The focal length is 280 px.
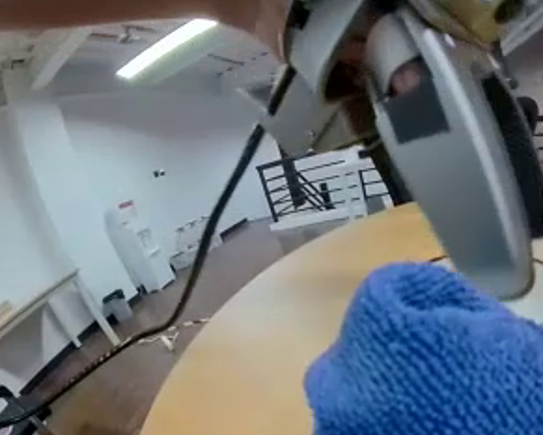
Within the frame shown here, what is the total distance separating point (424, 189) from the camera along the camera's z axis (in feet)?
0.294

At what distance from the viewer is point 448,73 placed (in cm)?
7.4

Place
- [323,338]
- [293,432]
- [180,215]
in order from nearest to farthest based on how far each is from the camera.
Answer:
[293,432] < [323,338] < [180,215]

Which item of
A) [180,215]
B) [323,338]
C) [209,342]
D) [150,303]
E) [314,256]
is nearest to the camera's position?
[323,338]

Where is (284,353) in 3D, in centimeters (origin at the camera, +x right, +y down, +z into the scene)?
(0.7, 11.7, 23.0)

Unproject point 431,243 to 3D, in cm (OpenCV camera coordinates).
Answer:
(22.1, 2.7, 35.5)

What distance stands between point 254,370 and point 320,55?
0.225 meters

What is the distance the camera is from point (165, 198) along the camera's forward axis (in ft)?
14.272

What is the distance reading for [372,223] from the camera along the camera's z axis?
53.3 cm

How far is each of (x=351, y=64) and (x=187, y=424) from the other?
0.830 feet

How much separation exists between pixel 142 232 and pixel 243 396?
3.881 meters

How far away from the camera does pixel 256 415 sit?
0.171 metres

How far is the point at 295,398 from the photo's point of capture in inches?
6.80

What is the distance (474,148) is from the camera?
2.80 inches

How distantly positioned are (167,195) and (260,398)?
176.99 inches

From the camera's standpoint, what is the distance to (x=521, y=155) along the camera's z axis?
0.102 metres

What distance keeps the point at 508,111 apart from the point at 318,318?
0.760 feet

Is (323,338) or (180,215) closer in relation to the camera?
(323,338)

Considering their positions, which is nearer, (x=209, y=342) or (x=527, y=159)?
(x=527, y=159)

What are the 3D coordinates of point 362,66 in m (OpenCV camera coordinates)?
(0.031, -0.059, 0.105)

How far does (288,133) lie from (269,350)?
186 millimetres

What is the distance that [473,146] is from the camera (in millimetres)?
71
